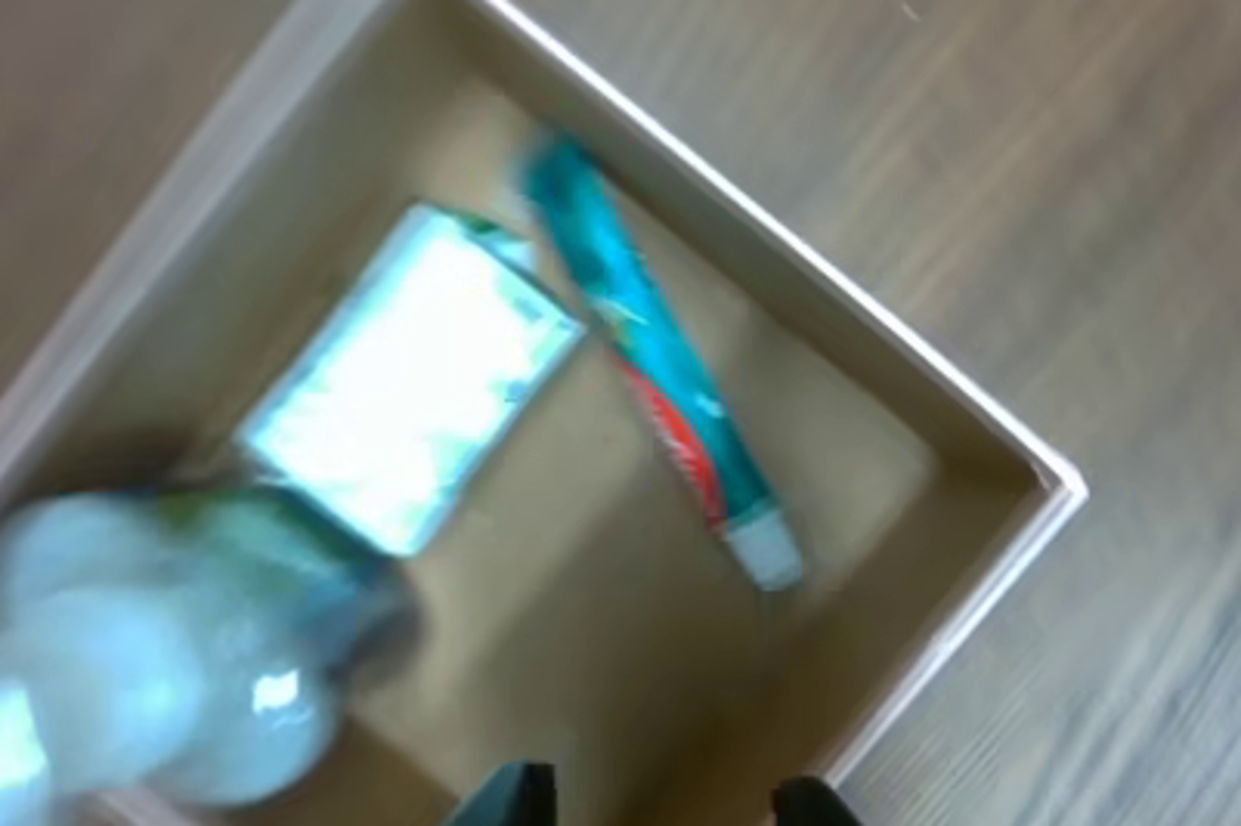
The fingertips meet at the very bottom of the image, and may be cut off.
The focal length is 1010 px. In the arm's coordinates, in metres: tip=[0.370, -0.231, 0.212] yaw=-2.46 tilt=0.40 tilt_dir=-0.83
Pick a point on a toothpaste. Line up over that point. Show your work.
Toothpaste: at (670, 378)
Spot straight below the gripper: (671, 530)
Error right in the image ~ -0.001 m
Error up in the image ~ 0.046 m
Image right, in the arm's axes = (cos(yaw), sin(yaw)) = (cos(-2.46), sin(-2.46)) = (-0.777, -0.630)
Image up, in the arm's axes = (-sin(yaw), cos(yaw)) = (0.630, -0.777)
Move = error right * image right + error up * image up = -0.001 * (-0.777, -0.630) + 0.046 * (0.630, -0.777) = (0.030, -0.035) m
Goal = tip + move = (0.370, -0.231) + (0.030, -0.035) = (0.400, -0.266) m
Length of the move = sqrt(0.030**2 + (-0.035)**2) = 0.046 m
Already lined up (within 0.02 m)? 0.046 >= 0.02, so no
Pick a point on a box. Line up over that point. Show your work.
Box: at (608, 660)
Spot straight below the gripper: (671, 530)
Error right in the image ~ -0.021 m
Error up in the image ~ -0.041 m
Image right, in the arm's axes = (cos(yaw), sin(yaw)) = (cos(-2.46), sin(-2.46)) = (-0.777, -0.630)
Image up, in the arm's axes = (-sin(yaw), cos(yaw)) = (0.630, -0.777)
Move = error right * image right + error up * image up = -0.021 * (-0.777, -0.630) + (-0.041) * (0.630, -0.777) = (-0.010, 0.045) m
Goal = tip + move = (0.370, -0.231) + (-0.010, 0.045) = (0.360, -0.186) m
Length of the move = sqrt((-0.010)**2 + 0.045**2) = 0.046 m
Already lined up (within 0.02 m)? 0.046 >= 0.02, so no
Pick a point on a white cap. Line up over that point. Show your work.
White cap: at (759, 542)
Spot straight below the gripper: (671, 530)
Error right in the image ~ 0.026 m
Error up in the image ~ -0.002 m
Image right, in the arm's axes = (cos(yaw), sin(yaw)) = (cos(-2.46), sin(-2.46)) = (-0.777, -0.630)
Image up, in the arm's axes = (-sin(yaw), cos(yaw)) = (0.630, -0.777)
Move = error right * image right + error up * image up = 0.026 * (-0.777, -0.630) + (-0.002) * (0.630, -0.777) = (-0.021, -0.015) m
Goal = tip + move = (0.370, -0.231) + (-0.021, -0.015) = (0.349, -0.246) m
Length of the move = sqrt((-0.021)**2 + (-0.015)**2) = 0.026 m
Already lined up (within 0.02 m)? 0.026 >= 0.02, so no
